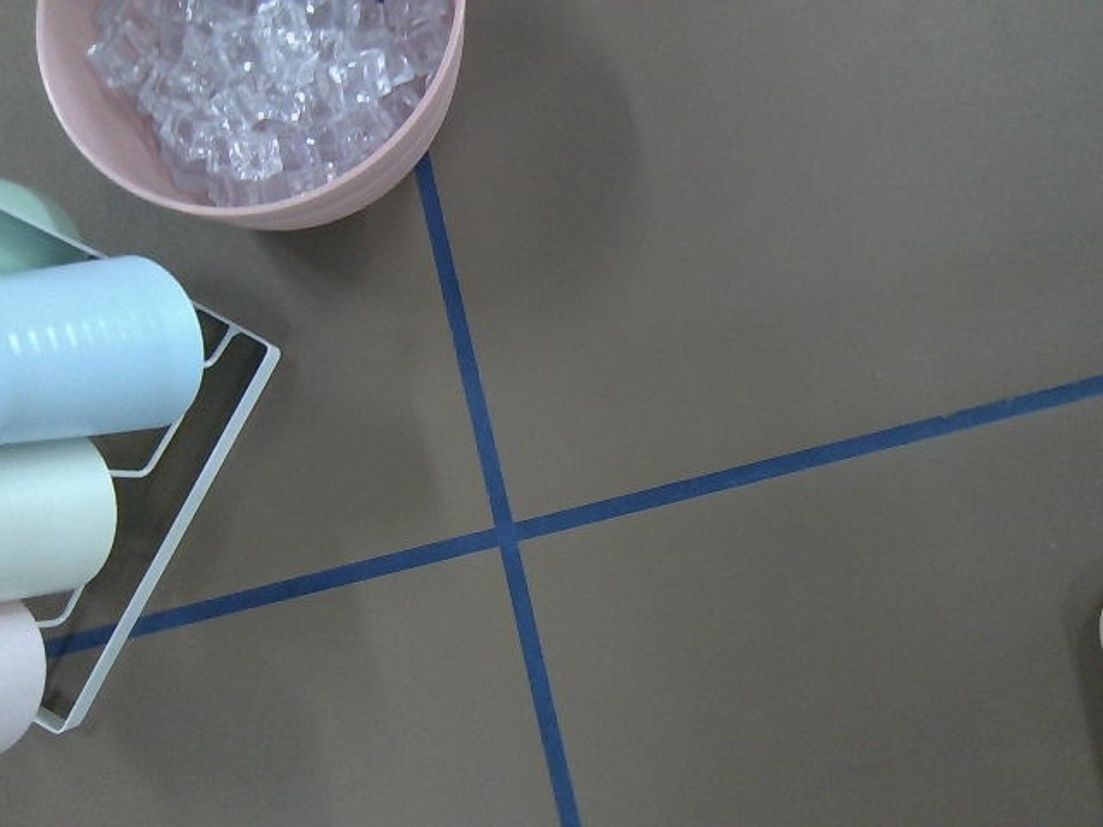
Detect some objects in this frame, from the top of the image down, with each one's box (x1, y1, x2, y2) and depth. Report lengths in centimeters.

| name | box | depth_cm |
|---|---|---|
| pink bowl | [36, 0, 465, 231] | 37.3 |
| light blue cup | [0, 257, 203, 445] | 31.0 |
| white cup | [0, 439, 117, 603] | 32.2 |
| white cup | [0, 601, 47, 753] | 32.9 |

